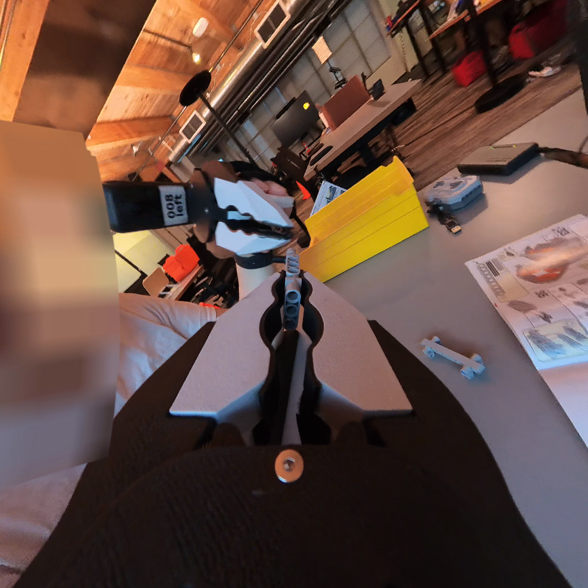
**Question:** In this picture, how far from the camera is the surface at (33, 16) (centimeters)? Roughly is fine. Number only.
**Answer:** 208

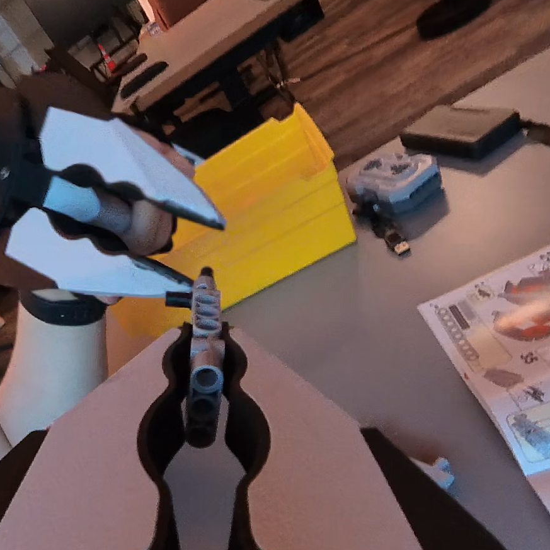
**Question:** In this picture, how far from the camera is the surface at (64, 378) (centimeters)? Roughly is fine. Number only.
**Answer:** 37

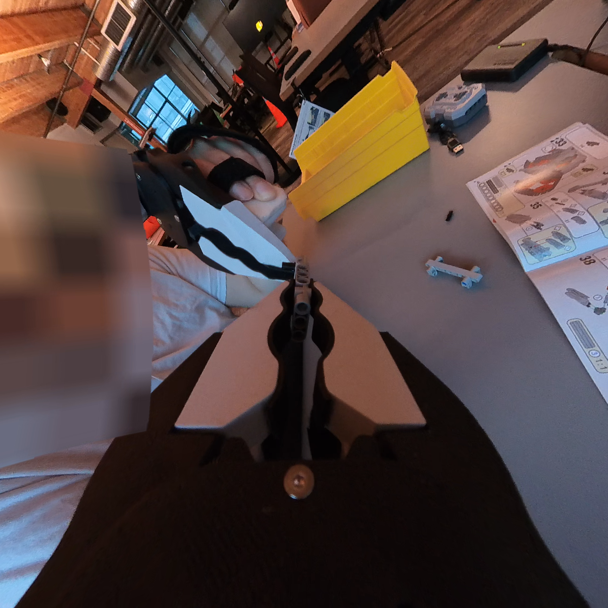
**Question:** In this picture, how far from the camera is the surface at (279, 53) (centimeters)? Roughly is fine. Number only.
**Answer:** 496

